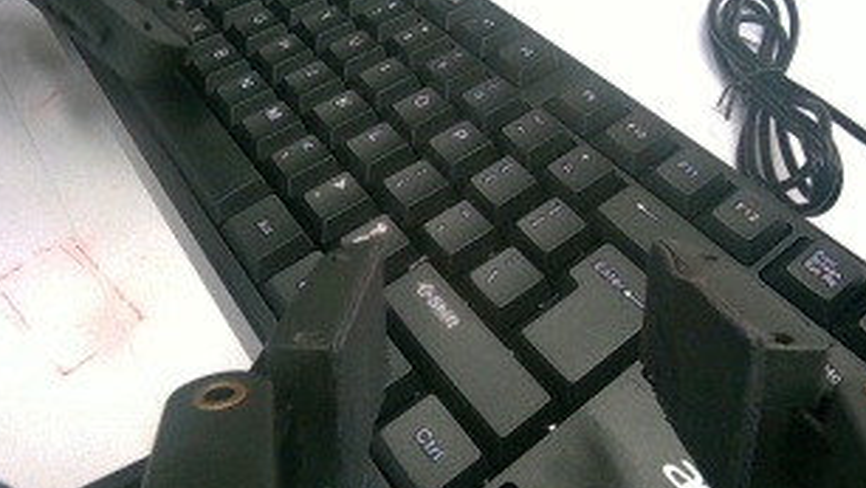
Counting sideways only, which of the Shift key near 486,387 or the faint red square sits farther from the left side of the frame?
the Shift key
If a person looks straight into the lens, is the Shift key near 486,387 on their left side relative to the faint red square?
yes
